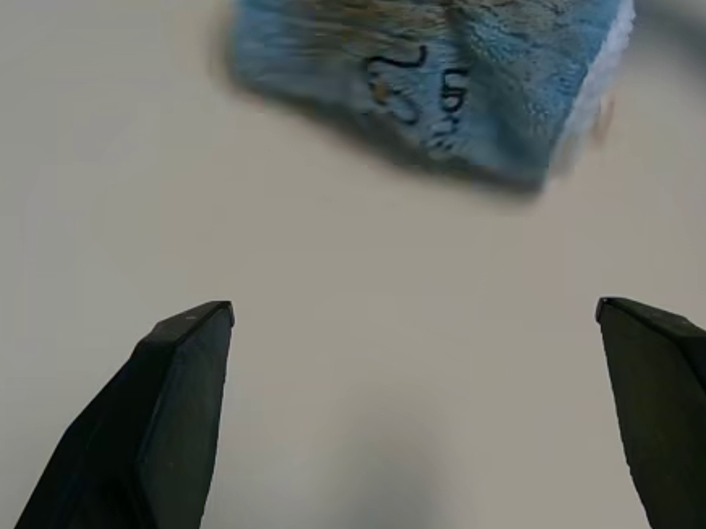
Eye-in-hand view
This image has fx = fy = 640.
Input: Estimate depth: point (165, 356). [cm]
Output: 9.8 cm
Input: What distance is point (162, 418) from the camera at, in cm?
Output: 8.9 cm
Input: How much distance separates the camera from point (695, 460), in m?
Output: 0.087 m
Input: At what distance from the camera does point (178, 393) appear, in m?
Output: 0.097 m
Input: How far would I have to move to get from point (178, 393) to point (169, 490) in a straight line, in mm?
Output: 15 mm
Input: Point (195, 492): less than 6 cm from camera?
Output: no
